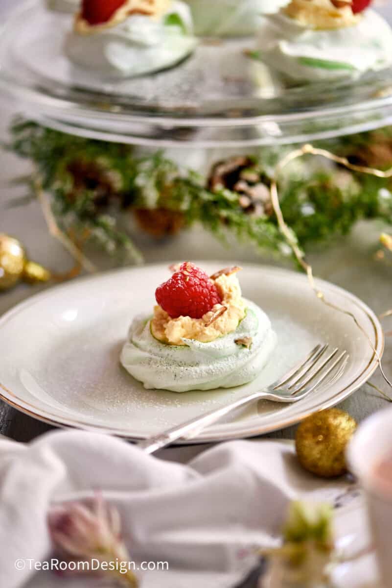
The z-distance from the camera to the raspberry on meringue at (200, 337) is 471 millimeters.
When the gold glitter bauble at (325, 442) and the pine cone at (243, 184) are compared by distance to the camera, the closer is the gold glitter bauble.
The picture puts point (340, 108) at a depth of 555 millimeters.
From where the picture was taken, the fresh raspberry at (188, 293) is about 473 millimeters away.
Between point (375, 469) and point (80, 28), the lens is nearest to point (375, 469).
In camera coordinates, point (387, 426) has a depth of 361 millimeters.
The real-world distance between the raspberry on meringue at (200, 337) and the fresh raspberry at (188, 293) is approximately 20 millimeters.
